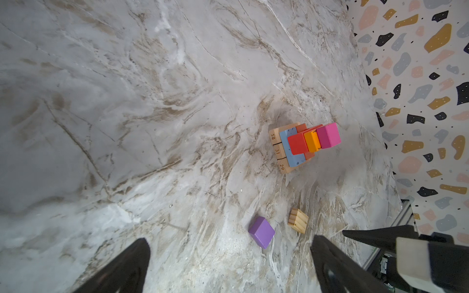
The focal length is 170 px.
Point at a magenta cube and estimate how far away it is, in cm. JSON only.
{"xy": [328, 132], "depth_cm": 23.3}
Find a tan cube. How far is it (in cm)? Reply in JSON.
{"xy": [298, 219], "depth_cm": 28.7}
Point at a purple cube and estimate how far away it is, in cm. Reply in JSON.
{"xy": [261, 231], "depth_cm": 24.4}
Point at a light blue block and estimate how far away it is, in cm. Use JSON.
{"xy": [295, 159], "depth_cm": 28.3}
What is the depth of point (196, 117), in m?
0.235
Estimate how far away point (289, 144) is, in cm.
27.8
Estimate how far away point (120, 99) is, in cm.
19.2
